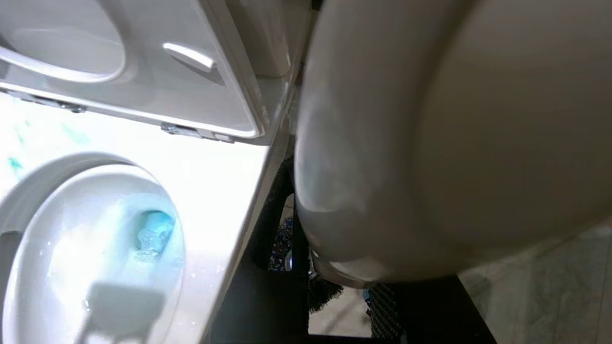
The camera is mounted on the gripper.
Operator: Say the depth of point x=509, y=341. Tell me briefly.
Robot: Point x=509, y=341 sits 791 mm from the camera.
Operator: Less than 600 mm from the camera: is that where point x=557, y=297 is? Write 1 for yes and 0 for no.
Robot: 0
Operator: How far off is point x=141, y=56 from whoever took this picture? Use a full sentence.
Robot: The estimated depth of point x=141, y=56 from the camera is 320 mm.
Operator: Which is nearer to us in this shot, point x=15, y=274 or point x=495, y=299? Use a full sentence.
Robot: Out of point x=15, y=274 and point x=495, y=299, closest to the camera is point x=15, y=274.
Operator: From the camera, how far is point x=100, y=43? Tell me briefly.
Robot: From the lens, point x=100, y=43 is about 356 mm away.
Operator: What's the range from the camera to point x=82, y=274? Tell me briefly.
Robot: From the lens, point x=82, y=274 is about 589 mm away.
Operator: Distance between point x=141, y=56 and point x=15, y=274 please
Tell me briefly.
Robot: The distance of point x=141, y=56 from point x=15, y=274 is about 424 mm.
